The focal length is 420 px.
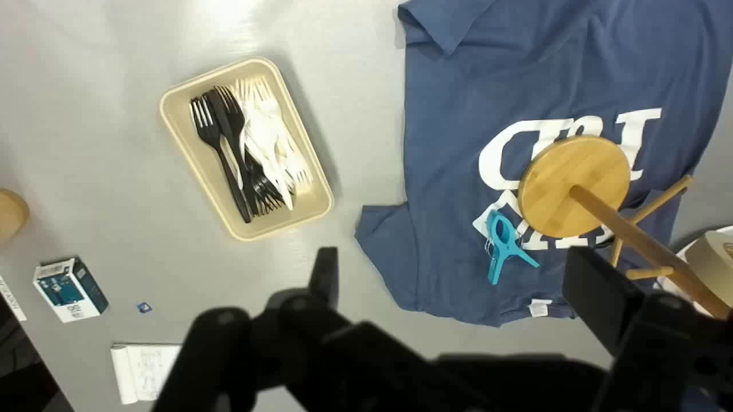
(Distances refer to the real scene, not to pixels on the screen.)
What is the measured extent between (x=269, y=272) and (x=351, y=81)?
33.2 centimetres

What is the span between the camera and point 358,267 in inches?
27.28

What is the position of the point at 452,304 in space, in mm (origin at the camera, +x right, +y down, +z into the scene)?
(149, 172, 734)

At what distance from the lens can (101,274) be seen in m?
0.669

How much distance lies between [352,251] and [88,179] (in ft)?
1.292

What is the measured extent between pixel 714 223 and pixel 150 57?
0.896 m

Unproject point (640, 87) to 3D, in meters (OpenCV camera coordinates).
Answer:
(0.382, -0.166, 0.588)

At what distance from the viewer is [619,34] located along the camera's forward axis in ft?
1.810

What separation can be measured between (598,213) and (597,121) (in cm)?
13.4

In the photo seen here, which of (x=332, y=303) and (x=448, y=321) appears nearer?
(x=332, y=303)

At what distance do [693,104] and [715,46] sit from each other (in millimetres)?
78

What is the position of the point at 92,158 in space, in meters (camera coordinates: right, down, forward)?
(-0.378, -0.065, 0.582)

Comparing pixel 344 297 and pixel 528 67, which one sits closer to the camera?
pixel 528 67

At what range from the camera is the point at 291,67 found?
54.3cm

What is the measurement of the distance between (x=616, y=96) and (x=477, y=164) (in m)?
0.211

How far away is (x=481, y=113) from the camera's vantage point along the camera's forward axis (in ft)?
1.924

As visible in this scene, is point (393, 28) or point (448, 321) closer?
point (393, 28)

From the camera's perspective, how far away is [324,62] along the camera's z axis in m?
0.542

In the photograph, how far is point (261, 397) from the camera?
0.815 metres

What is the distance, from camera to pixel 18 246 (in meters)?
0.639

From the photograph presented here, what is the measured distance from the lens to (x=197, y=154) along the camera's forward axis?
22.06 inches

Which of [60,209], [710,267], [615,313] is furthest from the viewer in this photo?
[60,209]

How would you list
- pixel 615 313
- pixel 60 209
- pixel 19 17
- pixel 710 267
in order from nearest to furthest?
pixel 615 313
pixel 710 267
pixel 19 17
pixel 60 209
